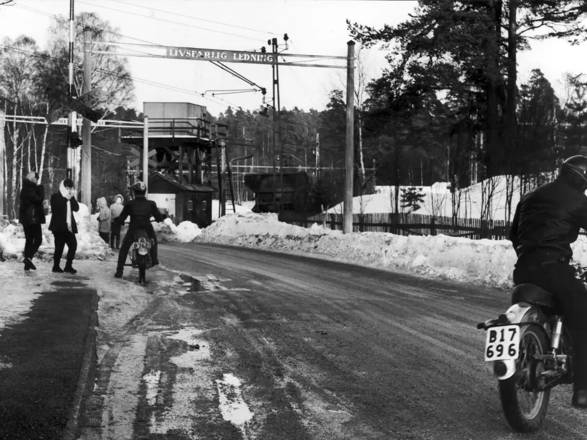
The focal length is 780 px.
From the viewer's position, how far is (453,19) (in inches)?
1276

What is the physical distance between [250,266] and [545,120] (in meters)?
11.7

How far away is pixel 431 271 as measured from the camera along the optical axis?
17.8 metres

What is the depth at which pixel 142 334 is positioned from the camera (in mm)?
8988

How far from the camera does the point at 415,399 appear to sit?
5912 mm

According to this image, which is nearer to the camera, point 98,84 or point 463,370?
point 463,370

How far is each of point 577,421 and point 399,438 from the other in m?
1.36

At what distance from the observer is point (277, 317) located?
10301 millimetres

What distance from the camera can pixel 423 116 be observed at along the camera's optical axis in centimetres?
3457

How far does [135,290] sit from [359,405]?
851 centimetres

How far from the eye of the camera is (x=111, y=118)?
6869 centimetres

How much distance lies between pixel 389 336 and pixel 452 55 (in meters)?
26.2

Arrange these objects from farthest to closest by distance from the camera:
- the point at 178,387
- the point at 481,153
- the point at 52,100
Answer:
the point at 52,100 > the point at 481,153 > the point at 178,387

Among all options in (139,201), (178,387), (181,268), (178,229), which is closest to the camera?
(178,387)

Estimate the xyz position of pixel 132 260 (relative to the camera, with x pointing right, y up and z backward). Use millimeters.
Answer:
(-3021, -764, -14813)

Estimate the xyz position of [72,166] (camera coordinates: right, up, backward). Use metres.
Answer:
(-7.51, 1.80, -26.74)

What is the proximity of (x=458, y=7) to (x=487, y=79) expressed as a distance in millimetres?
3411

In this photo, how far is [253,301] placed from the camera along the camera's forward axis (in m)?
12.0

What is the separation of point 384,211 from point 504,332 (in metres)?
39.2

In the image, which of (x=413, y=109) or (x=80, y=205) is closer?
(x=80, y=205)

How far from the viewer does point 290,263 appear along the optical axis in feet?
67.6

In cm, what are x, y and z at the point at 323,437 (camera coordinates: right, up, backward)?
(19, -136, -491)

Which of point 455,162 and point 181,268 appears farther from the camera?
point 455,162
